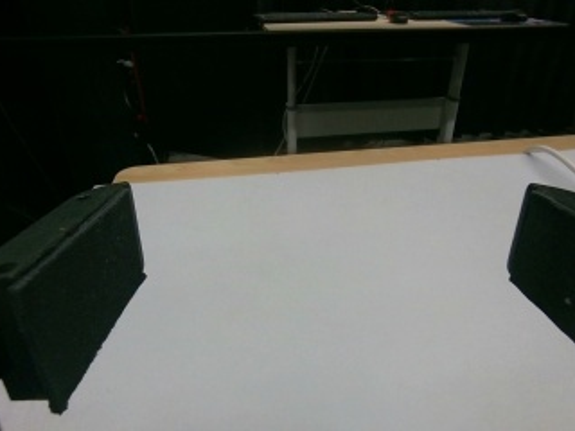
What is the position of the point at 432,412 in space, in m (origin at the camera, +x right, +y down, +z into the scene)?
(0.073, 0.099, 0.194)

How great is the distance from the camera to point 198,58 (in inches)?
71.40

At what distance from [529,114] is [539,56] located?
33.6 cm

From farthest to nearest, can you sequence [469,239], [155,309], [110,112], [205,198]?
[110,112] → [205,198] → [469,239] → [155,309]

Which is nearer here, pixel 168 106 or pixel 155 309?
pixel 155 309

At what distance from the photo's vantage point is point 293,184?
0.424m

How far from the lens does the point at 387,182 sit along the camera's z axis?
42.4 cm

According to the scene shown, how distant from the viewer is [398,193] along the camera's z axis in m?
0.402

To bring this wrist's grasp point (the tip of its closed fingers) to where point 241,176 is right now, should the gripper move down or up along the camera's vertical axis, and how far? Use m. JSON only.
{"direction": "up", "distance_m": 0.050}

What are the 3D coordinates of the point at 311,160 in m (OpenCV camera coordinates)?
(0.033, -0.073, 0.521)

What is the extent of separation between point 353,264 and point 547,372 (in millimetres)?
138

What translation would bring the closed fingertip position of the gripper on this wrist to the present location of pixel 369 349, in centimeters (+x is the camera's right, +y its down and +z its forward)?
(3.6, 7.3, 11.7)

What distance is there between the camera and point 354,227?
34.6 cm

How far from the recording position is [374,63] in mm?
2017

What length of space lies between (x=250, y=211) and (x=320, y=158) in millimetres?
186

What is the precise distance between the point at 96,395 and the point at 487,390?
0.679ft

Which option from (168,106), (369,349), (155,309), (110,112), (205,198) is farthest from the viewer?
(168,106)

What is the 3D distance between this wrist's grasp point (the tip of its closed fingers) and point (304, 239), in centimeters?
21.8

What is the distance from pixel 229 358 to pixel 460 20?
147.4cm

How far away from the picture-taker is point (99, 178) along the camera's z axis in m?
1.481

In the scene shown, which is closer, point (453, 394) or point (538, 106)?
point (453, 394)

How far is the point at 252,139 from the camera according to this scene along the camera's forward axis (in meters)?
2.012

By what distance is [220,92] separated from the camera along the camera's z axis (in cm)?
189.3

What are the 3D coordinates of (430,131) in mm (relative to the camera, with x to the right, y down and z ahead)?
(799, -467, 2155)

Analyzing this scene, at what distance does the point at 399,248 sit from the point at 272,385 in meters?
0.161

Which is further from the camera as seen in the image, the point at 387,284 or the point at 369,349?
the point at 387,284

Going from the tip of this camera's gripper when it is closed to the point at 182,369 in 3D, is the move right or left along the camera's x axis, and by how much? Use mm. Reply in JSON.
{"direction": "left", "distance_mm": 72}
